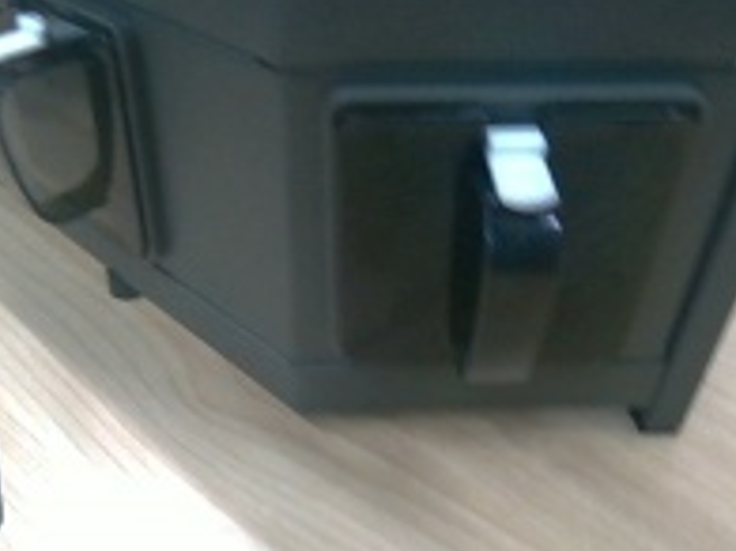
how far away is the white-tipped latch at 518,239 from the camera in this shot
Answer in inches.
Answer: ~6.7 inches
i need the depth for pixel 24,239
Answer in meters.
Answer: ~0.317 meters
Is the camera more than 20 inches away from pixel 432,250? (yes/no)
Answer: No
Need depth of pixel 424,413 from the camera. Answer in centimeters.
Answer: ~25.2 centimeters
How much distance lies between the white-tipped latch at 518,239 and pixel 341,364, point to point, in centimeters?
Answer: ~7.3 centimeters
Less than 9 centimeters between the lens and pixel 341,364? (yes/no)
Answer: No
